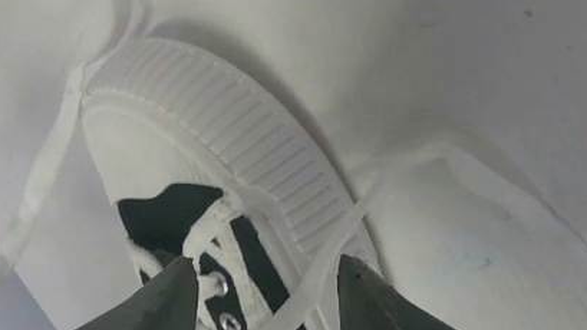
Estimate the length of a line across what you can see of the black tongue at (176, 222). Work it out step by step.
Real size ≈ 1.9 cm
Endpoints: (166, 190), (183, 242)
Size in pixels = √((183 − 166)² + (242 − 190)²) = 55 px
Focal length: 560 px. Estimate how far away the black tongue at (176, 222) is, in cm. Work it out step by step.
Distance from the camera = focal length × real size / size in pixels = 560 × 1.9 / 55 = 19.3 cm
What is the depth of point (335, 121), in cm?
17.7
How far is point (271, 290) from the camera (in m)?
0.177
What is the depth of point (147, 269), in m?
0.214
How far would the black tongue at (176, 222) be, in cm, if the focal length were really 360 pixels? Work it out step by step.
Distance from the camera = focal length × real size / size in pixels = 360 × 1.9 / 55 = 12.4 cm
